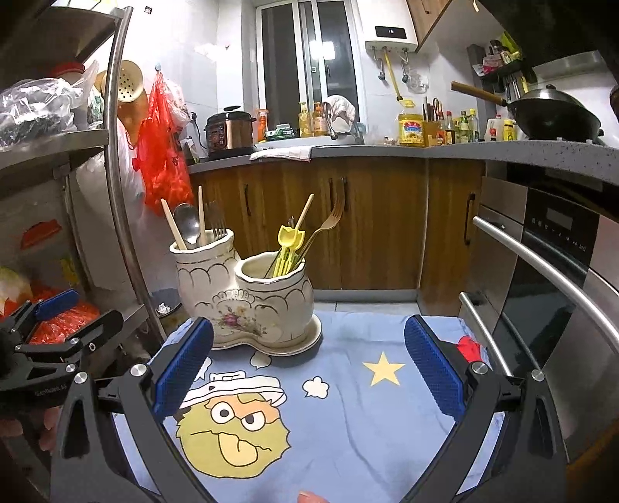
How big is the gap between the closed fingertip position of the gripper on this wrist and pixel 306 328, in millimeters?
160

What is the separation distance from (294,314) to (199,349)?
0.169 metres

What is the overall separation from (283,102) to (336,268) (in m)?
1.282

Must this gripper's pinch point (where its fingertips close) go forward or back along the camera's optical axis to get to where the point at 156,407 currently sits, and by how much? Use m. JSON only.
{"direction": "back", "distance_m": 0.076}

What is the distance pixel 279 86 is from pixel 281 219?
3.800ft

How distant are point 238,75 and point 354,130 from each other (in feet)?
2.860

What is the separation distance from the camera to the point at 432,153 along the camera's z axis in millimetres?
745

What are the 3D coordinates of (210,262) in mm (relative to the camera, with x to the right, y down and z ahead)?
(-106, 10, 248)

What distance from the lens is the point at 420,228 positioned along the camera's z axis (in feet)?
3.316

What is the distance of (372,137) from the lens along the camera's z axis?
4.240 feet

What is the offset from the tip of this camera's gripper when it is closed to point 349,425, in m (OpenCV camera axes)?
(0.041, 0.131, 0.058)

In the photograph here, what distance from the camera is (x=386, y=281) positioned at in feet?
3.770

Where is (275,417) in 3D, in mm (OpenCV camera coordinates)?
(-32, 169, 203)

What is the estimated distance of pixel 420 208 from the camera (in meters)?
0.977

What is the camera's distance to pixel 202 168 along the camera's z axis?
41.71 inches

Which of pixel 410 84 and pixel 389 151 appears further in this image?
pixel 410 84

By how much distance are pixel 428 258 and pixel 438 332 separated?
0.785 m

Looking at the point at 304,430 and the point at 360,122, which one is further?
the point at 360,122

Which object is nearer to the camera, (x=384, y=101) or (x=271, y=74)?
(x=384, y=101)

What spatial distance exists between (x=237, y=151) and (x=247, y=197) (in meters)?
0.292

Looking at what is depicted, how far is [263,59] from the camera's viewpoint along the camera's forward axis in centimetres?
138.2

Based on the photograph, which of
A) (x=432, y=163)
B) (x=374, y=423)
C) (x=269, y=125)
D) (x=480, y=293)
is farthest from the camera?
(x=269, y=125)

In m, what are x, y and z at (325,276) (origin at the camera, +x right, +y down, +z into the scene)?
(0.094, 0.110, 1.197)

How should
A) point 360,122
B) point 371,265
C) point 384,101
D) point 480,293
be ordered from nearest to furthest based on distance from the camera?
point 480,293 < point 371,265 < point 384,101 < point 360,122

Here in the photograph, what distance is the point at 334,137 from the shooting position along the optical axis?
1.175 meters

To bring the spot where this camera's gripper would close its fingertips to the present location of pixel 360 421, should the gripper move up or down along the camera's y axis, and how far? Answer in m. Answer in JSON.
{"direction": "down", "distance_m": 0.129}

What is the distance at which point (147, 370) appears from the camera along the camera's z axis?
63 mm
